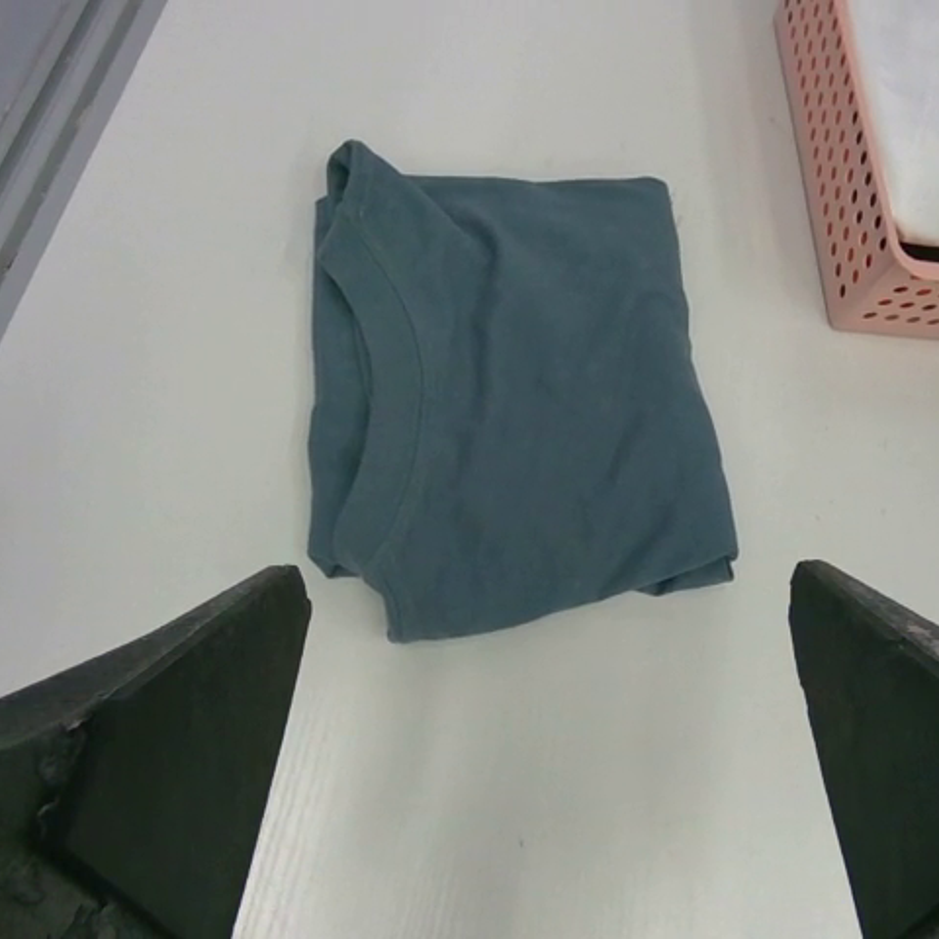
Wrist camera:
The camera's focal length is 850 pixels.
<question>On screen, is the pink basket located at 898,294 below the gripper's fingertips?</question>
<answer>No.</answer>
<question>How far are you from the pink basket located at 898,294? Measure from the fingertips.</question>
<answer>Something like 40.1cm.</answer>
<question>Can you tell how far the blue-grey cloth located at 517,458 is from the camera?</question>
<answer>Close to 41.6cm.</answer>
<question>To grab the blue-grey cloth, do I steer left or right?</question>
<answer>Left, that's it.</answer>
